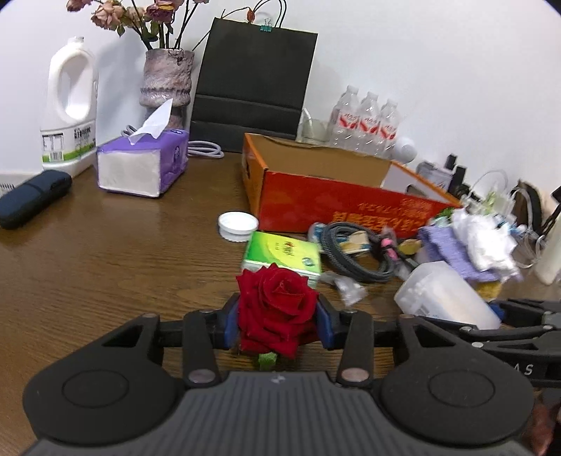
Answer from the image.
Q1. Moving the red rose seen at [277, 301] only sideways to close the gap with the purple tissue pack seen at [144, 168], does it go left or right?
A1. left

Q2. If paper is unrolled rightward across the image from beyond both, which of the purple tissue pack seen at [144, 168] or the red rose seen at [277, 301] vanishes under it first?
A2. the purple tissue pack

Q3. Judging sizes from this photo as if everything were the same distance away, would you underestimate or overestimate the size of the red rose seen at [277, 301] relative to the purple tissue pack seen at [144, 168]?
A3. overestimate

